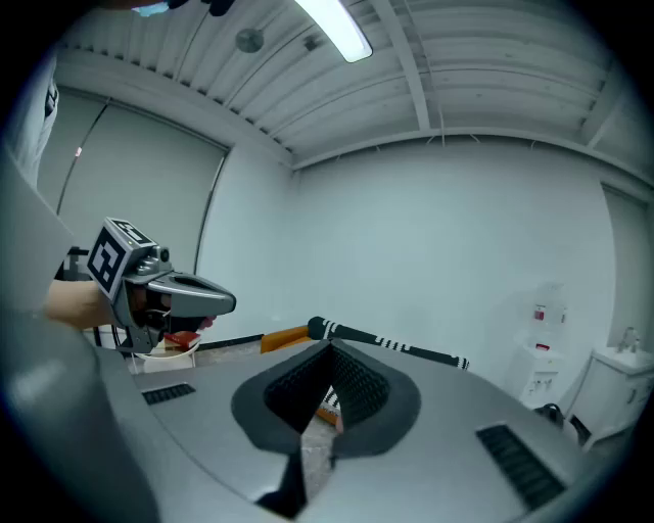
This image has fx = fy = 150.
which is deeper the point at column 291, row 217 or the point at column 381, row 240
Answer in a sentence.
Between the point at column 381, row 240 and the point at column 291, row 217, the one that lies farther from the camera is the point at column 291, row 217.
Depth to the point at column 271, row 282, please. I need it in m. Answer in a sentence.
The distance between the lens and the point at column 271, row 282 is 2.16 m.
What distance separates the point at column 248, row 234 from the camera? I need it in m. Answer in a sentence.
The z-distance from the camera to the point at column 248, row 234 is 1.85 m.
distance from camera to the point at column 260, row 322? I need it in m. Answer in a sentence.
In camera coordinates, the point at column 260, row 322 has a depth of 2.03 m.
